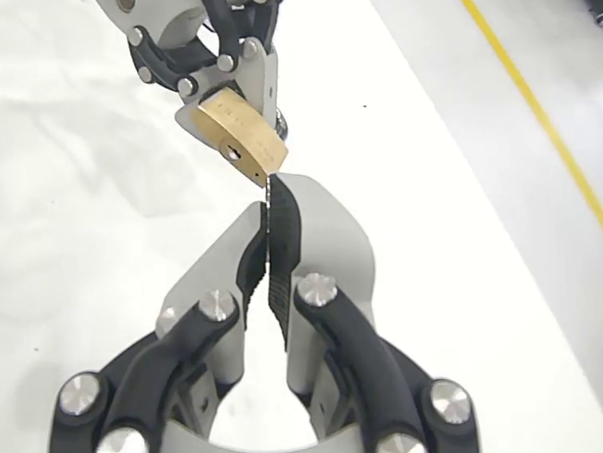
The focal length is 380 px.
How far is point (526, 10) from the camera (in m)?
2.064
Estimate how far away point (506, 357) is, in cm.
37.2
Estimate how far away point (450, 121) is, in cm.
158.0
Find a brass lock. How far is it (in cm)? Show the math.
Location: (244, 135)
Opposite edges: (201, 101), (281, 167)
Size in the image = √((281 − 201)² + (167 − 101)²) = 104 px
Physical size ≈ 4.9 cm
Distance from the camera = focal length × physical size ÷ size in the image = 380 × 4.9 ÷ 104 = 17.9 cm
